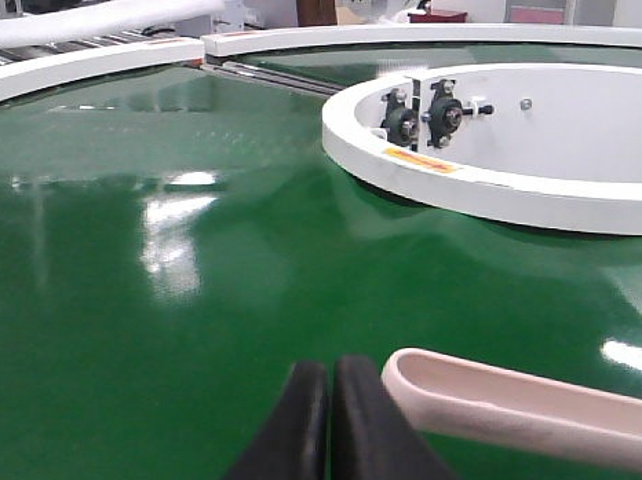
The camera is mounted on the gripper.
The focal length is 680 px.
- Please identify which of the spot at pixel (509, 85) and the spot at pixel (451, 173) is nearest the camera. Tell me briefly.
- Pretty sure it's the spot at pixel (451, 173).
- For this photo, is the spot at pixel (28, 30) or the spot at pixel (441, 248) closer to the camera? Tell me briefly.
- The spot at pixel (441, 248) is nearer the lens.
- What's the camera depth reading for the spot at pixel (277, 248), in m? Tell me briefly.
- Approximately 0.560 meters.
